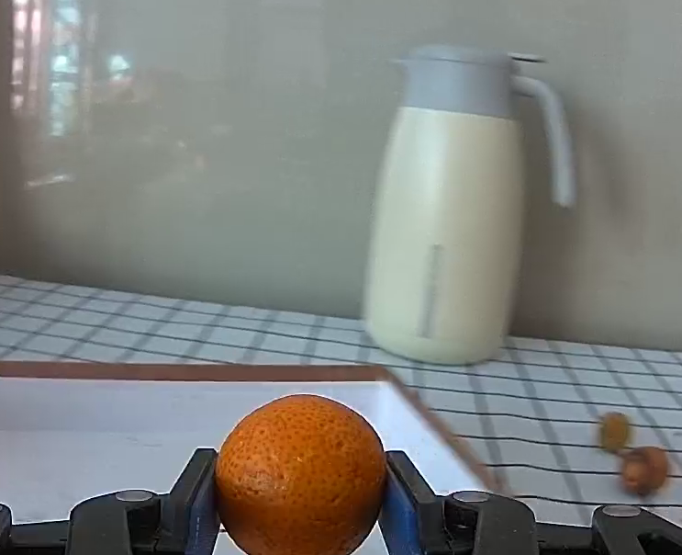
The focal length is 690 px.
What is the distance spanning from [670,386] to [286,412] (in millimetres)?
576

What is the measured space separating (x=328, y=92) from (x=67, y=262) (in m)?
0.362

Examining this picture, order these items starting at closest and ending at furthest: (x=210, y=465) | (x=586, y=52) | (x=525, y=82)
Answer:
1. (x=210, y=465)
2. (x=525, y=82)
3. (x=586, y=52)

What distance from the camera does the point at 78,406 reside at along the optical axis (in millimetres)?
402

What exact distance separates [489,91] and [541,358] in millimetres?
261

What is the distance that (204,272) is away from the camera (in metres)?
0.760

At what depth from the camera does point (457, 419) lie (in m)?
0.504

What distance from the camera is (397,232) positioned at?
60.2 cm

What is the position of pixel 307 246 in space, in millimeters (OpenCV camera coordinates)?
(-36, -33, 745)

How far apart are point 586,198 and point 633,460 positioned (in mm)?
377

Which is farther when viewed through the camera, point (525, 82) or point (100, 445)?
point (525, 82)

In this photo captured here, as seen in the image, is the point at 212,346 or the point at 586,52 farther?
the point at 586,52

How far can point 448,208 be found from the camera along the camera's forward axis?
0.580 meters

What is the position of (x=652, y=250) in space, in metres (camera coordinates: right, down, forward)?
(0.348, -0.032, 0.715)

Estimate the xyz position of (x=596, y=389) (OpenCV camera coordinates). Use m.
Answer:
(0.230, 0.098, 0.583)

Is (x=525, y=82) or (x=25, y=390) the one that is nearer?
(x=25, y=390)

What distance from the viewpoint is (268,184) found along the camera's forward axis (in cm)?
73.6

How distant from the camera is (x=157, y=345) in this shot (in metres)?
0.587

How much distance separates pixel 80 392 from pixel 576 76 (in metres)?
0.579

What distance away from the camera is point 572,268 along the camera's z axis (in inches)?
28.59

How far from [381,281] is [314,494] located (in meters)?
0.503

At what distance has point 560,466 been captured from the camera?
0.441 m

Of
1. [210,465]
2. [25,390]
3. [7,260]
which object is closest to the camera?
[210,465]
